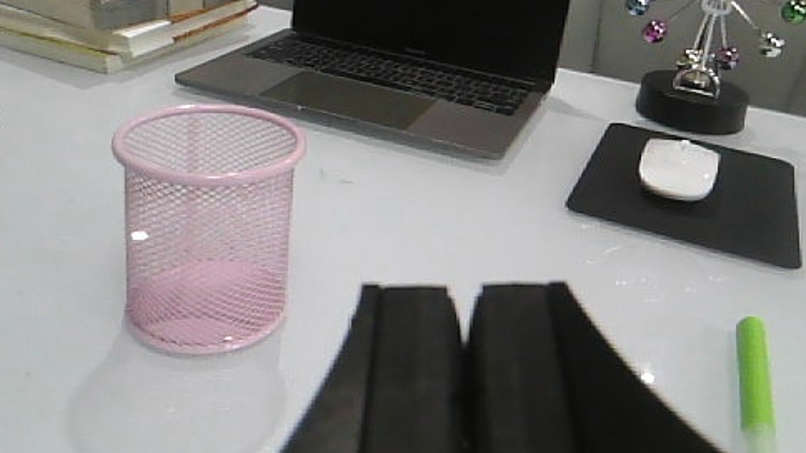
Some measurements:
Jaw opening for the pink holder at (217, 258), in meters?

0.076 meters.

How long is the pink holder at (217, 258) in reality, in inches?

5.0 inches.

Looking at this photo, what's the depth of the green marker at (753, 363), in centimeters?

42.6 centimeters.

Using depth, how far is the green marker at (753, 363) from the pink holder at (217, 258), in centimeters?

27.5 centimeters.

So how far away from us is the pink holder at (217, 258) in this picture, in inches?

15.1 inches.

